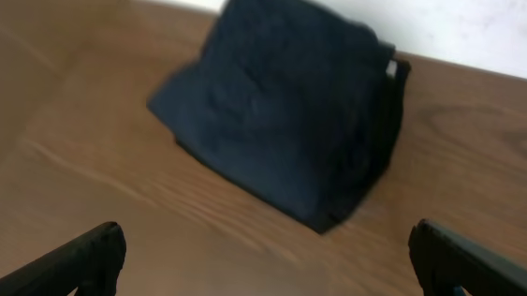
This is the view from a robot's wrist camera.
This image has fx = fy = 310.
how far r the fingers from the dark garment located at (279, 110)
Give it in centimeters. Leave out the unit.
30.0
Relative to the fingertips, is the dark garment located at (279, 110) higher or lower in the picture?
higher
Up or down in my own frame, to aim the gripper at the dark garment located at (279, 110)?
down
